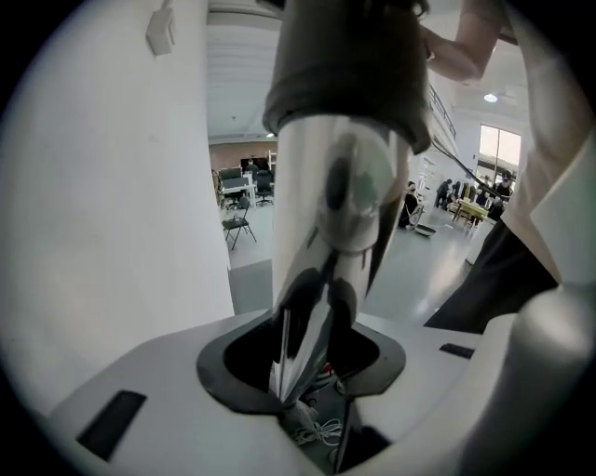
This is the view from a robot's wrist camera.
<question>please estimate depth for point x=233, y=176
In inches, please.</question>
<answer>I'd say 128.5 inches.</answer>
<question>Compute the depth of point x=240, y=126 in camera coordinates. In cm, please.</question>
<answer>It's about 345.4 centimetres away.</answer>
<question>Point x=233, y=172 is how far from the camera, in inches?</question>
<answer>Estimated at 127.4 inches.</answer>
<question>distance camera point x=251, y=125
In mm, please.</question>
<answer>It's 3491 millimetres away.</answer>
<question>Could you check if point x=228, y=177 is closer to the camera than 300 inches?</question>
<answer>Yes.</answer>
